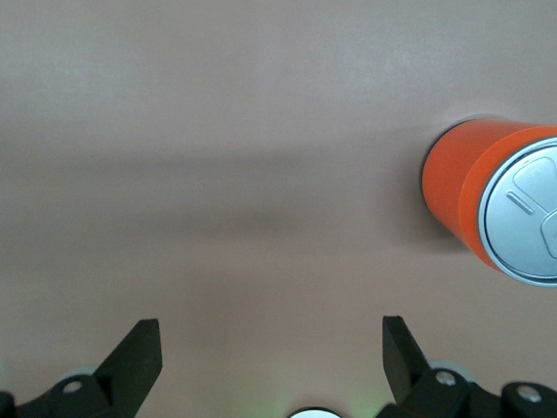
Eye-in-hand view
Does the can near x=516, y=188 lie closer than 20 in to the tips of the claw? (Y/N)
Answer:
Y.
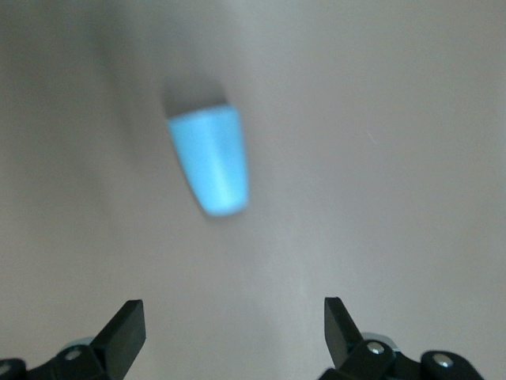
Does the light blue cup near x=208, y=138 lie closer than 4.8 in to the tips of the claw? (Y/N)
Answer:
N.
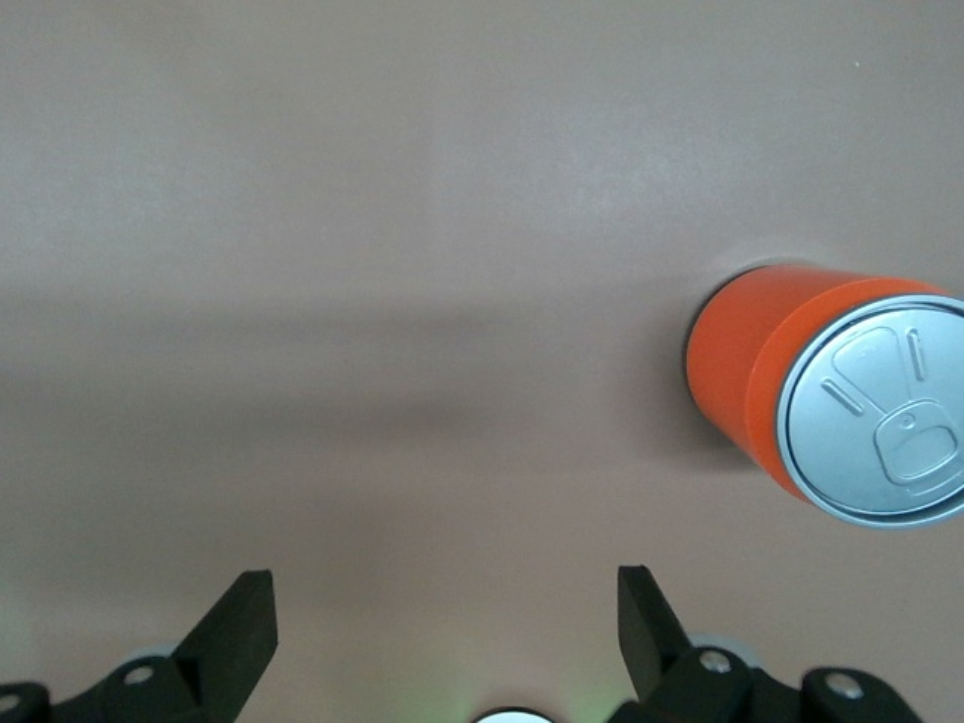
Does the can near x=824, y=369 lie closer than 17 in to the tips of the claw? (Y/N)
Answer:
Y.
